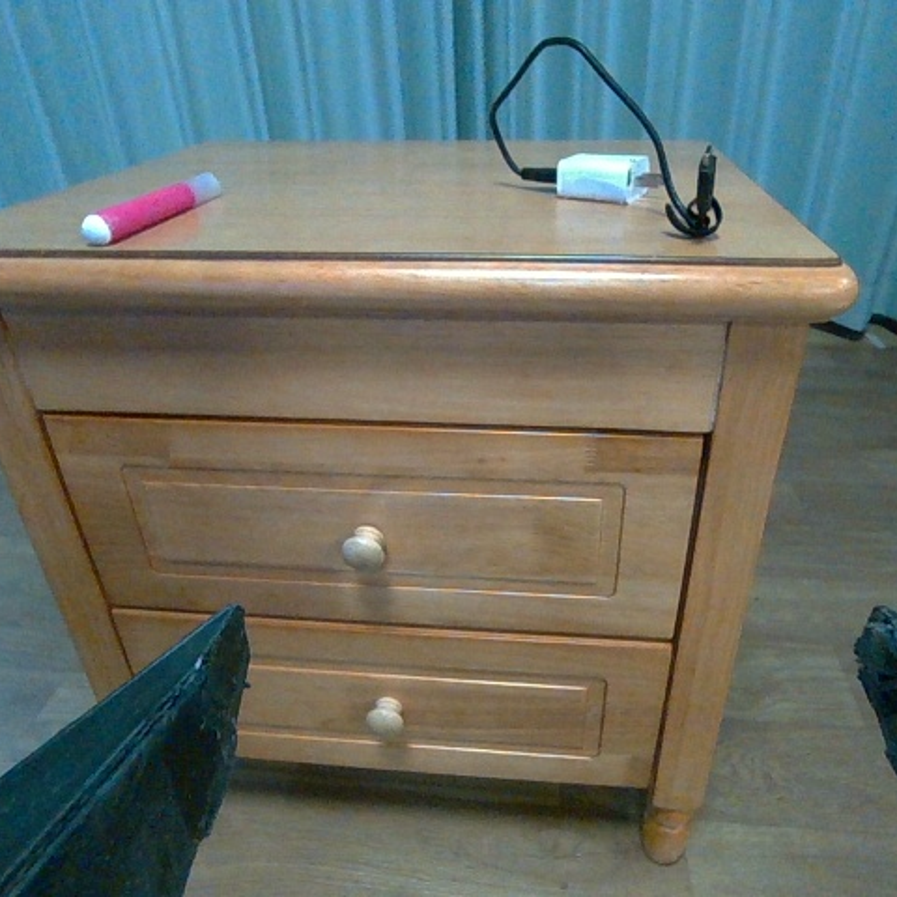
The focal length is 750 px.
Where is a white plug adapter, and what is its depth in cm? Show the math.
Pixel: (604, 178)
Edge pixels: (607, 154), (607, 200)
Apparent size = 200 − 154 = 46 px
True size ≈ 2.7 cm
Depth = focal length × true size / apparent size = 750 × 2.7 / 46 = 44.0 cm
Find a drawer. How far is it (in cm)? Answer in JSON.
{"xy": [376, 529], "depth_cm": 43.0}
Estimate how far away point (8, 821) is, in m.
0.062
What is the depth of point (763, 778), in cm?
64.8
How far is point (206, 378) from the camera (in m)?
0.390
